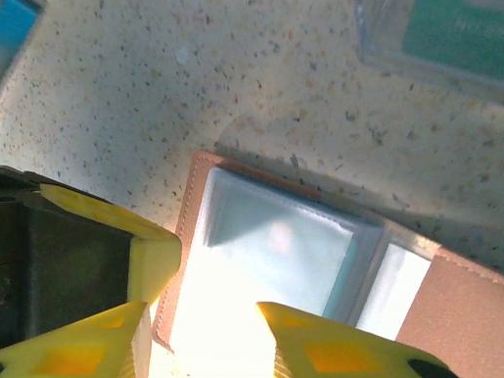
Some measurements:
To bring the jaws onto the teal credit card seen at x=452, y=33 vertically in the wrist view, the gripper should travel 61 mm up.
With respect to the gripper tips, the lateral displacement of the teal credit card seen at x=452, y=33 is 77 mm to the right.
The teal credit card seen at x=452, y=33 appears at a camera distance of 116 mm.
